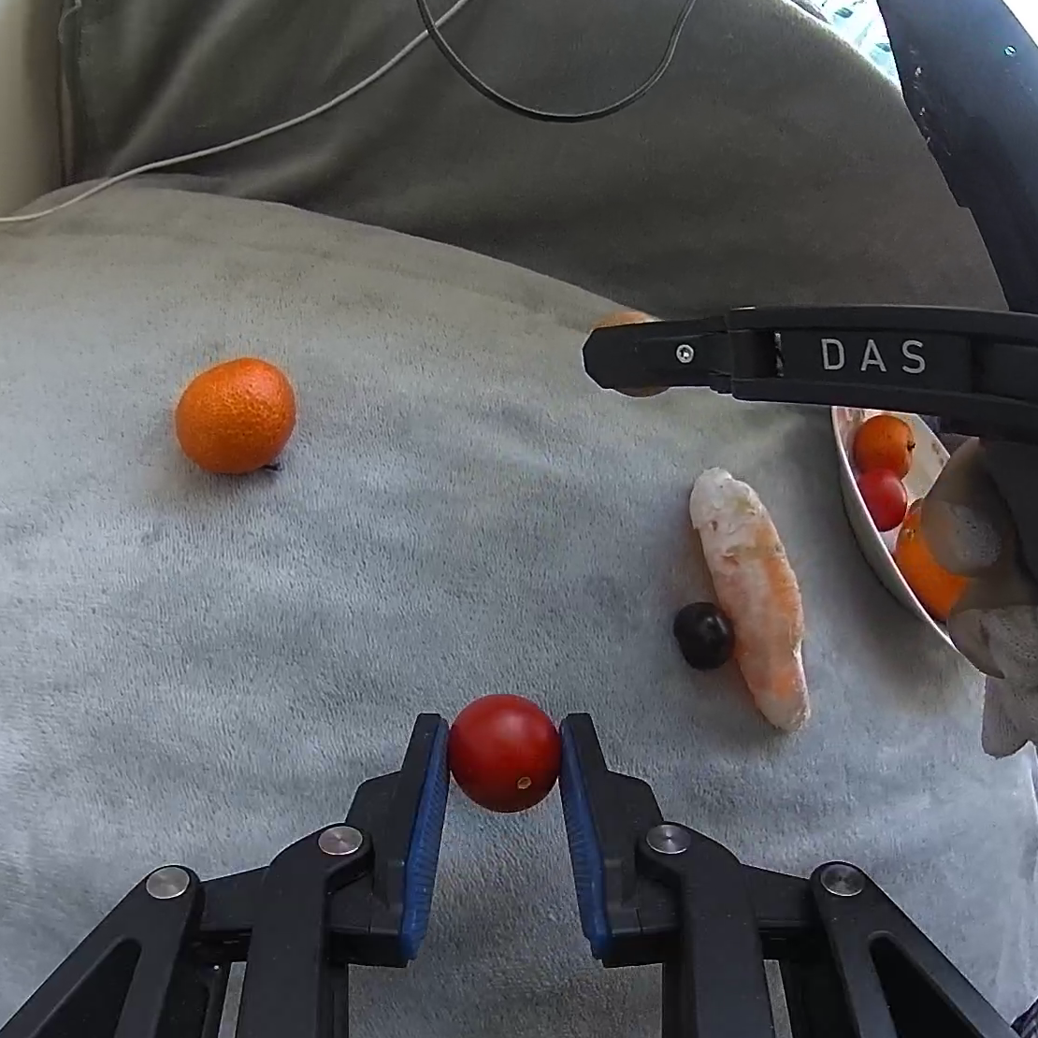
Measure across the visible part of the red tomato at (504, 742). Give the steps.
Actual size ≈ 2.4 cm
Endpoints: (504, 694), (504, 811)
Size in the image = 811 - 694 = 117 px
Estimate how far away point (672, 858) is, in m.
0.07
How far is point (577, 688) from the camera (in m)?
0.17
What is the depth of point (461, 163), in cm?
23.6
